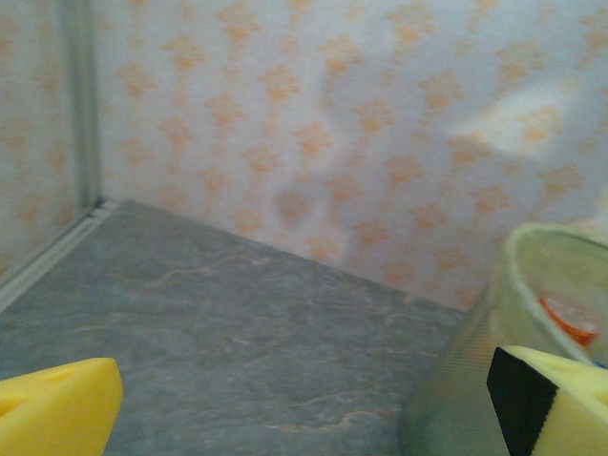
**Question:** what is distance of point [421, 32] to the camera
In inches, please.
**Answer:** 18.5

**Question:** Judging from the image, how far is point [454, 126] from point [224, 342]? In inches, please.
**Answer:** 17.2

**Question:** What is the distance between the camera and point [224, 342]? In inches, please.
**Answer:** 20.0

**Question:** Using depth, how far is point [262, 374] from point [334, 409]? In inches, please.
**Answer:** 4.0

